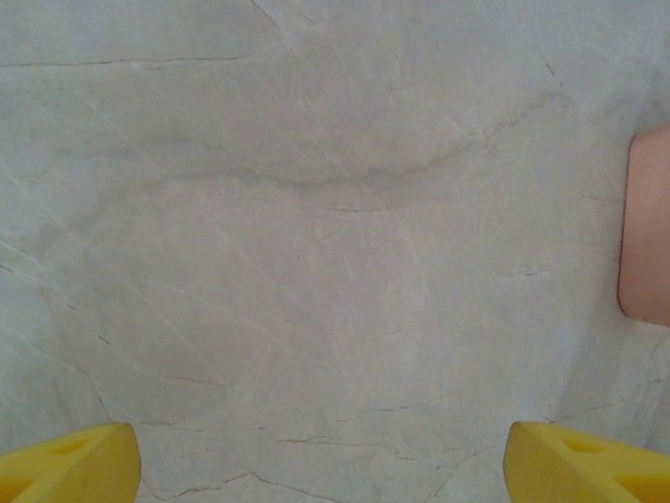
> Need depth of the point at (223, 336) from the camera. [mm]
182 millimetres
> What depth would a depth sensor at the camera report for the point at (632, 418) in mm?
287 millimetres
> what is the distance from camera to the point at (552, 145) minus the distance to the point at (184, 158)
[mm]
89 millimetres
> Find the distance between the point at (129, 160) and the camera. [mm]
171 millimetres
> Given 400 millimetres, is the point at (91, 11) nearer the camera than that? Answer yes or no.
Yes
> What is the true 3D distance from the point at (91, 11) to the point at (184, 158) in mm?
60 millimetres
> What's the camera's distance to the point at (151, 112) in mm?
176 millimetres
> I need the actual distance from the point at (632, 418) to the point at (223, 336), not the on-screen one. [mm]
254 millimetres
